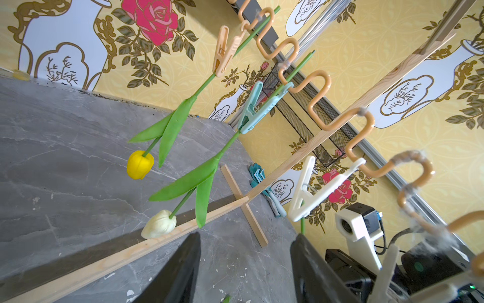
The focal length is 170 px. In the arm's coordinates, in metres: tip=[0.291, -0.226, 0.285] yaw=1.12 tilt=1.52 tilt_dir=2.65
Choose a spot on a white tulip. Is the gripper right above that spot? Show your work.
White tulip: at (159, 224)
Spot straight below the gripper: below the picture
Gap right in the picture ≈ -0.010 m
Gap up in the picture ≈ 0.101 m
Picture right, in the arm's axes = (cos(yaw), sin(yaw)) = (cos(1.12), sin(1.12)) = (0.436, 0.900)
Picture up, in the arm's axes = (-sin(yaw), cos(yaw)) = (-0.900, 0.436)
Move = gap right × picture right + gap up × picture up = -0.010 × (0.436, 0.900) + 0.101 × (-0.900, 0.436) = (-0.095, 0.035) m
Goal = tip + move = (0.291, -0.226) + (-0.095, 0.035) = (0.196, -0.191) m
Distance to move = √((-0.095)² + 0.035²) = 0.101 m
Lined up (within 0.02 m)? 0.101 ≥ 0.02, so no
